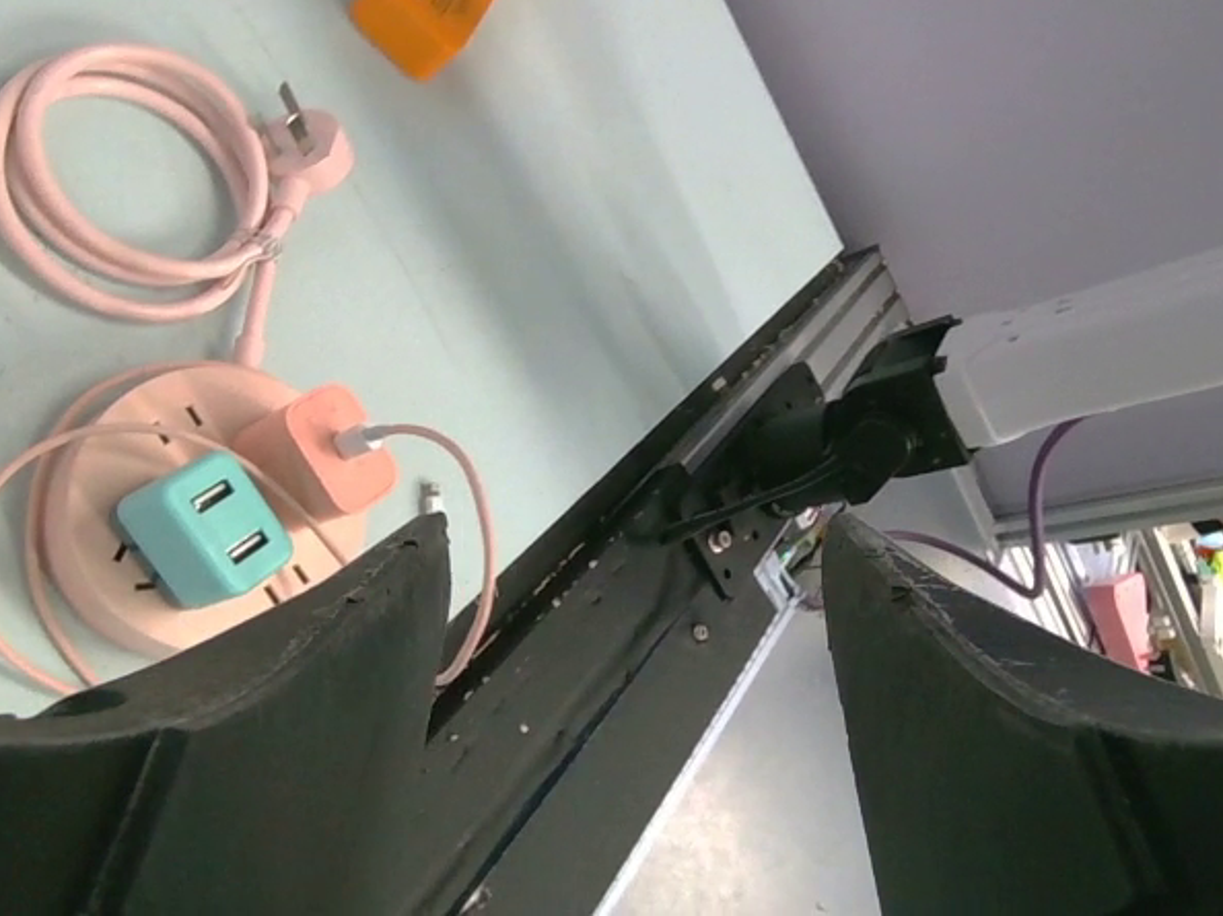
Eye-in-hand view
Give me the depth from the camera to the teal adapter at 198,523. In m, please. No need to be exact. 0.25 m
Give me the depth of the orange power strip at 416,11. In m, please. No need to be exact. 0.42 m
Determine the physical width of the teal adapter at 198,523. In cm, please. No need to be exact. 4 cm
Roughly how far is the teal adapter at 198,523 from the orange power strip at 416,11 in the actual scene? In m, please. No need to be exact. 0.28 m
